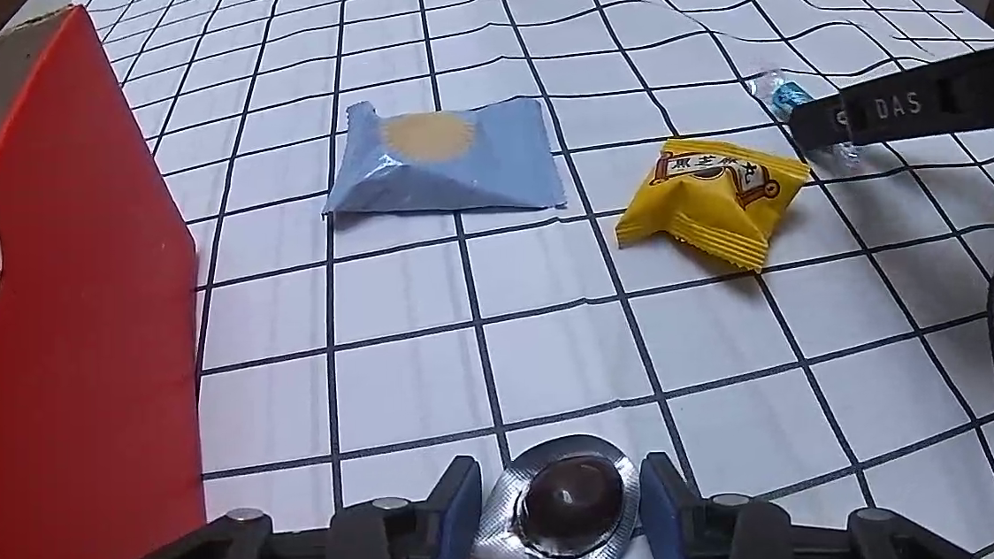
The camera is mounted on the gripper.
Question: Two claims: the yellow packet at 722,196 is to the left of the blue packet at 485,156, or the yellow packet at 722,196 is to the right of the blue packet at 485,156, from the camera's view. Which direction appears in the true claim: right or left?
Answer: right

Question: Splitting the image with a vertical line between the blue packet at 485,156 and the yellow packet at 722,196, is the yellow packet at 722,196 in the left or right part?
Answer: right

